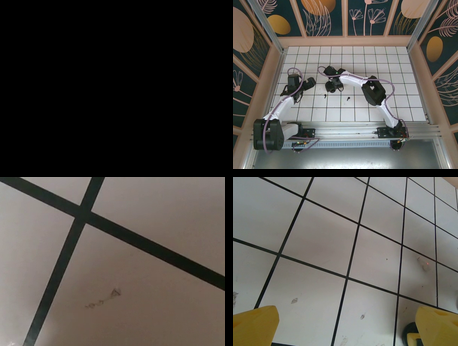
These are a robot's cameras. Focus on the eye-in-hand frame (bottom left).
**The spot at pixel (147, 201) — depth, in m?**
0.093

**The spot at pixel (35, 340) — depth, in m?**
0.103

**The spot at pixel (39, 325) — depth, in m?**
0.103

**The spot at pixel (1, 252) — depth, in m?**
0.103

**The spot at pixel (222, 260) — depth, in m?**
0.090

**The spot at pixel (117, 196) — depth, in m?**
0.095

